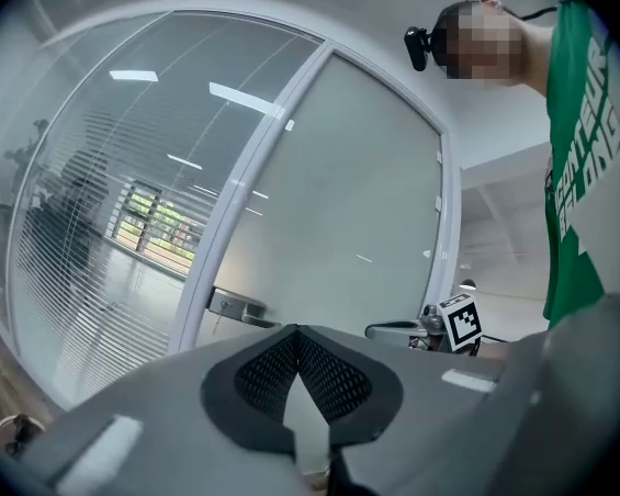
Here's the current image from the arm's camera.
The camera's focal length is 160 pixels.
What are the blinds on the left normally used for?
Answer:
Blocking light and providing privacy
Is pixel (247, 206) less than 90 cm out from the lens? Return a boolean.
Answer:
true
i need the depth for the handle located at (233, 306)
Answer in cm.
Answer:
about 44.5 cm
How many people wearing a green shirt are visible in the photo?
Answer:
One person
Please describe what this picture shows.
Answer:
The picture is a wide-angle view from a gripper with dark, textured fingers in front of a frosted glass door and a glass partition with blinds, with a person in a green shirt standing at the right.
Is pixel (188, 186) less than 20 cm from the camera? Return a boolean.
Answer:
false
